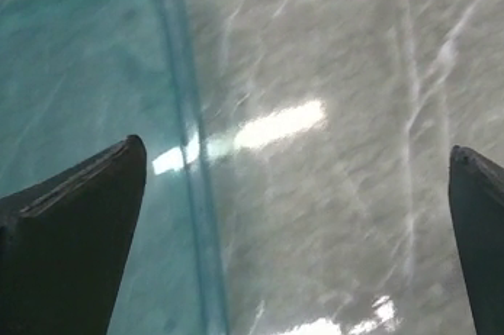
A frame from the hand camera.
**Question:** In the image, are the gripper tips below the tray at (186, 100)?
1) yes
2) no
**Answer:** 1

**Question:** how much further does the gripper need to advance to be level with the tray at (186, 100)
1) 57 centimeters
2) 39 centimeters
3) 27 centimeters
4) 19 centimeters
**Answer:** 4

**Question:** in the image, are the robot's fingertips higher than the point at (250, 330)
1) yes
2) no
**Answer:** 1

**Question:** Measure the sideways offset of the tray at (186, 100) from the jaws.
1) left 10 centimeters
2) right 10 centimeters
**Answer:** 1

